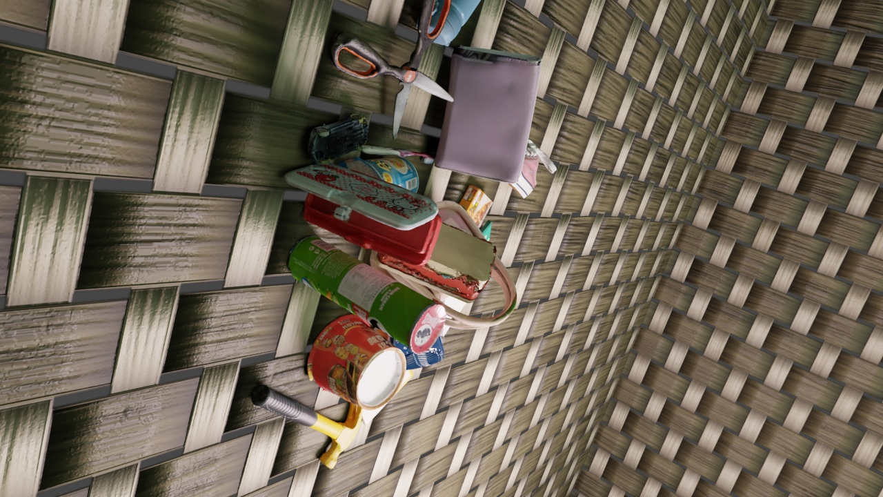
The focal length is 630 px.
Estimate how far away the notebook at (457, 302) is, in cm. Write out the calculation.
Opposite edges: (491, 221), (442, 335)
Actual size across the line of sight ≈ 24.5 cm
Apparent size = √((491 − 442)² + (335 − 221)²) = 124 px
Distance = focal length × actual size / apparent size = 630 × 24.5 / 124 = 124.5 cm
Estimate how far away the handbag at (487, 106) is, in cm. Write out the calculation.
Opposite edges: (499, 50), (478, 177)
Actual size across the line of sight ≈ 20.7 cm
Apparent size = √((499 − 478)² + (177 − 50)²) = 129 px
Distance = focal length × actual size / apparent size = 630 × 20.7 / 129 = 101.1 cm
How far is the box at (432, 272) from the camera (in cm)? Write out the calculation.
Opposite edges: (379, 254), (476, 298)
Actual size across the line of sight ≈ 16.2 cm
Apparent size = √((476 − 379)² + (298 − 254)²) = 107 px
Distance = focal length × actual size / apparent size = 630 × 16.2 / 107 = 95.4 cm
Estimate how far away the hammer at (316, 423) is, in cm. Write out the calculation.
Opposite edges: (253, 389), (336, 462)
Actual size across the line of sight ≈ 18.5 cm
Apparent size = √((336 − 253)² + (462 − 389)²) = 111 px
Distance = focal length × actual size / apparent size = 630 × 18.5 / 111 = 105.0 cm
